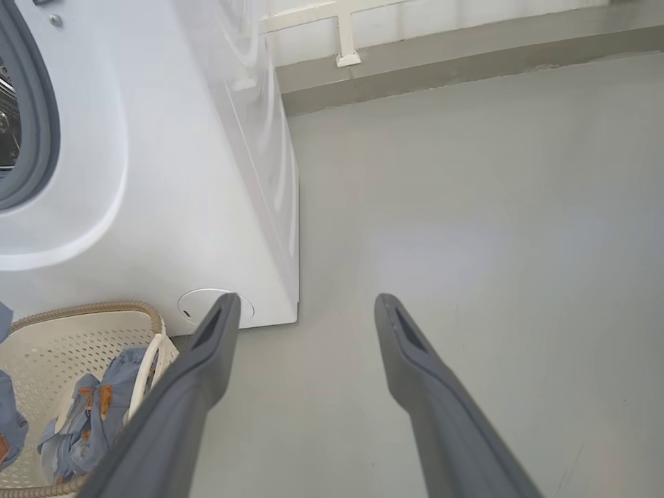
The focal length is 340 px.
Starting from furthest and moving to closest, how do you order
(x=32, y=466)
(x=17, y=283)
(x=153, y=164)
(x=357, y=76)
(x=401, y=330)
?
(x=357, y=76)
(x=17, y=283)
(x=32, y=466)
(x=153, y=164)
(x=401, y=330)

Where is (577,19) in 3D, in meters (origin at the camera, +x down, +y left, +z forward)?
(-0.651, -0.693, 1.002)

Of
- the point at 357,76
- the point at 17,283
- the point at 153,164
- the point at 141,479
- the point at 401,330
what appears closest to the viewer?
the point at 141,479

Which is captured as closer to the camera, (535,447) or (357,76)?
(535,447)

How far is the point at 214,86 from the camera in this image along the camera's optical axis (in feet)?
0.871

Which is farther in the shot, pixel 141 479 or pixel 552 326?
pixel 552 326

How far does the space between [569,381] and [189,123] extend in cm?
49.3

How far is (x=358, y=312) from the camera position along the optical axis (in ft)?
1.710

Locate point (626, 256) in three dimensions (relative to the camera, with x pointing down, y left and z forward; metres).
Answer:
(0.012, -0.424, 0.526)

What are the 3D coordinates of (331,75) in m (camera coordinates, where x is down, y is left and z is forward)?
(-0.497, 0.001, 0.980)

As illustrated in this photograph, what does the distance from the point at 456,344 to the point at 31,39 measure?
539 mm

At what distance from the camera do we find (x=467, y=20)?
1059 millimetres

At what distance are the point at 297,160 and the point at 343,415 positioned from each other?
598 mm

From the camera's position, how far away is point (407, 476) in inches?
14.67

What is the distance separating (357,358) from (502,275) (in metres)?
0.251

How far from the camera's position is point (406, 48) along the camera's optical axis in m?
1.036

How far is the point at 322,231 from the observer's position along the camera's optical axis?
25.79 inches

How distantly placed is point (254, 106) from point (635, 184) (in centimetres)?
65.4

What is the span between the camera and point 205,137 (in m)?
0.282

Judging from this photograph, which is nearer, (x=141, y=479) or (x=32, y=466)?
(x=141, y=479)

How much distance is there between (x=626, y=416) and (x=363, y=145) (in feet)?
2.211

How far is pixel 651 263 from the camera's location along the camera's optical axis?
51.4 cm

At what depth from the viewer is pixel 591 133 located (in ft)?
2.443
